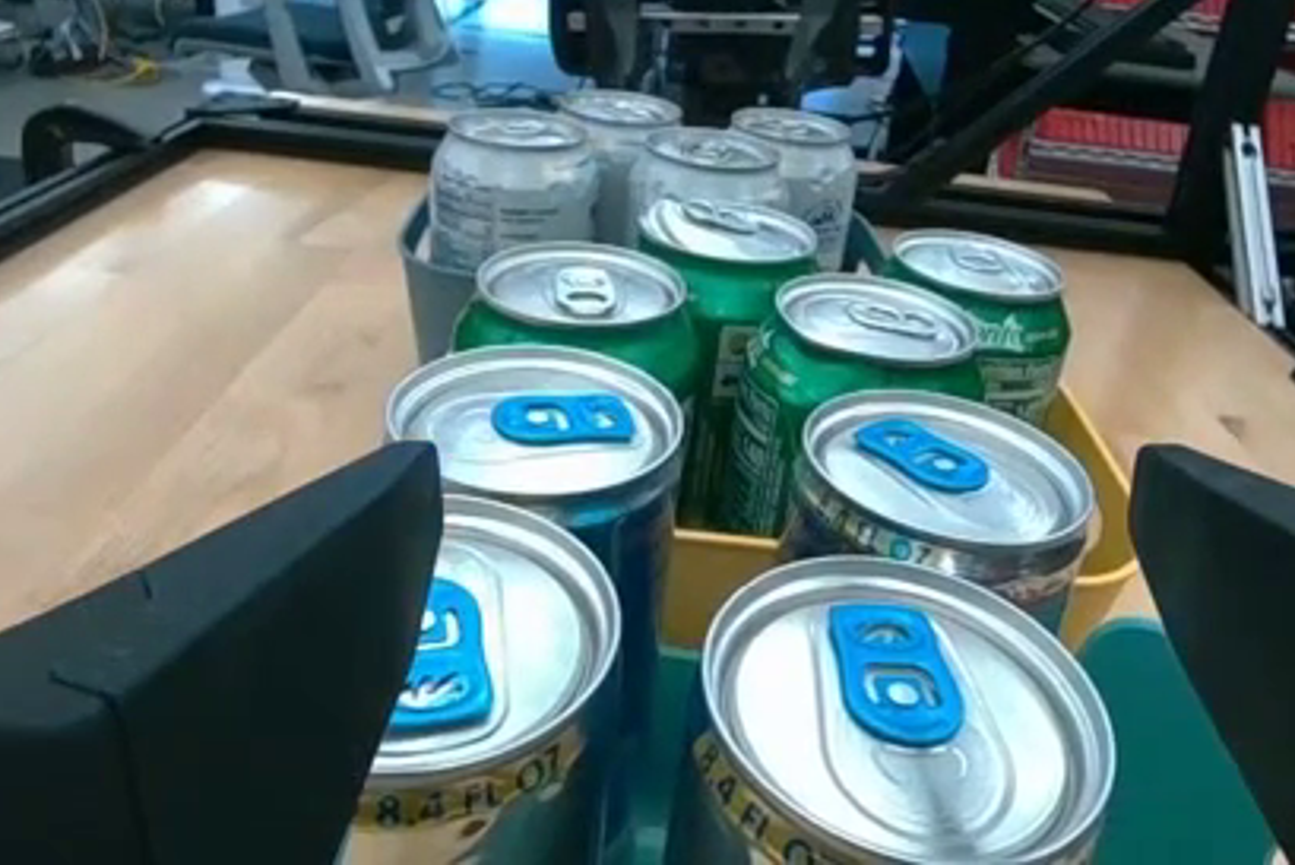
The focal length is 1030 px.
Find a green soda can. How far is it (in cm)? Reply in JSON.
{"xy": [1005, 283], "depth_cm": 31.8}
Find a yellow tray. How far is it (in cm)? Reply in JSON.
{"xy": [717, 562], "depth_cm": 26.3}
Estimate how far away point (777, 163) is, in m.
0.41
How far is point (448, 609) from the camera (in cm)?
13.9
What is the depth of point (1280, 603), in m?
0.09
